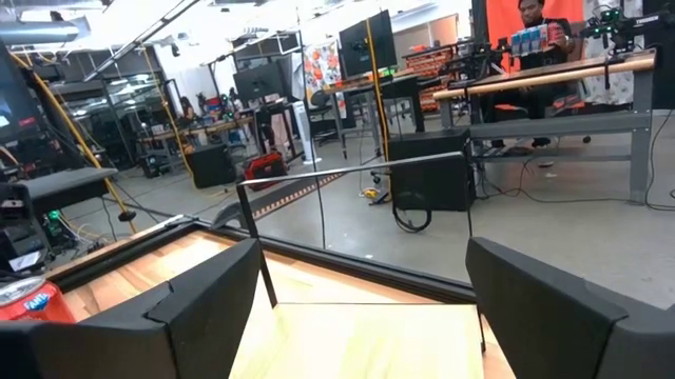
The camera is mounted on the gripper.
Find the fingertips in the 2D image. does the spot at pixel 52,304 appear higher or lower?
lower

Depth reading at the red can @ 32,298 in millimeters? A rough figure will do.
~335 millimeters

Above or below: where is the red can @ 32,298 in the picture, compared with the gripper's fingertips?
below

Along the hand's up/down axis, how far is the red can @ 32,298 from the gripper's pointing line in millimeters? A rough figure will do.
161 millimeters down

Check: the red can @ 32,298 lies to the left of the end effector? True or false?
true

